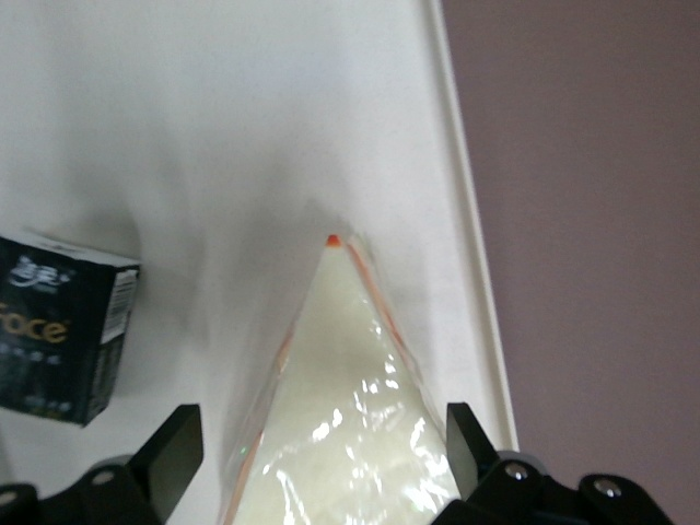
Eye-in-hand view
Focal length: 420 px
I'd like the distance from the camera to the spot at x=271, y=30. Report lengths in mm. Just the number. 196
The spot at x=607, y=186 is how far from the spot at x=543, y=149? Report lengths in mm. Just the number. 39
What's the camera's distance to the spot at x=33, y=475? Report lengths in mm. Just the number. 207
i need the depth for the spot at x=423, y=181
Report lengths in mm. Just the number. 206
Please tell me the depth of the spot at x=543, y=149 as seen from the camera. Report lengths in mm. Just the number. 210
